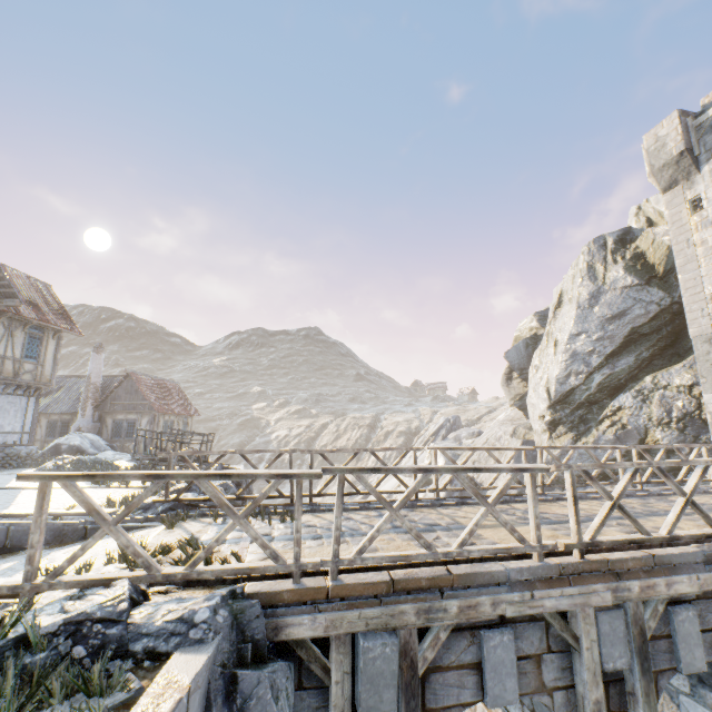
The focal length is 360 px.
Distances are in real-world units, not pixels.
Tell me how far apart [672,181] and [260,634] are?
21.2 m

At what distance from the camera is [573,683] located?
432cm

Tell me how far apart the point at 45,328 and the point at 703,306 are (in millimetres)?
29791

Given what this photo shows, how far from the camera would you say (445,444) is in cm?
3491

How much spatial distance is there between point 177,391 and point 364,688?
107 feet

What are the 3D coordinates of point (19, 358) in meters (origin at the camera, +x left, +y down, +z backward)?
(15.91, 0.13, -16.83)

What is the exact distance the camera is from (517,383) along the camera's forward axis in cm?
3155

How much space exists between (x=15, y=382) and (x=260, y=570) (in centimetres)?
1987

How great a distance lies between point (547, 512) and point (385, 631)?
5126 mm

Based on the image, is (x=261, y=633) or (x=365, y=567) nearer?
(x=261, y=633)

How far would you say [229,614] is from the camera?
10.9ft

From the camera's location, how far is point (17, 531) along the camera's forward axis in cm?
673

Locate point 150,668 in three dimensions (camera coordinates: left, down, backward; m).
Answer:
(1.59, 2.41, -2.75)

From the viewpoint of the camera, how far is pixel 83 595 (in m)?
3.36

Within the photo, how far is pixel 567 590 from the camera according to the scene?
14.2 feet

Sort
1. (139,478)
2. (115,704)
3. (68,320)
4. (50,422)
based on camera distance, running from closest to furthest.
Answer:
1. (115,704)
2. (139,478)
3. (68,320)
4. (50,422)

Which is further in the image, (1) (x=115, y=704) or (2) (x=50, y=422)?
(2) (x=50, y=422)

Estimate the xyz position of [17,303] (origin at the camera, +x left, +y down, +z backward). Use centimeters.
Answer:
(1427, -223, -1499)

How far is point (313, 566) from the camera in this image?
3.88 meters

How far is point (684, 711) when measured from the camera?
572cm

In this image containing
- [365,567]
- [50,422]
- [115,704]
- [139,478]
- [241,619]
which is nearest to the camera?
[115,704]

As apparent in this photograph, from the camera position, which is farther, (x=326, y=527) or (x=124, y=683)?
(x=326, y=527)

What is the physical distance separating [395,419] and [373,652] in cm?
6189
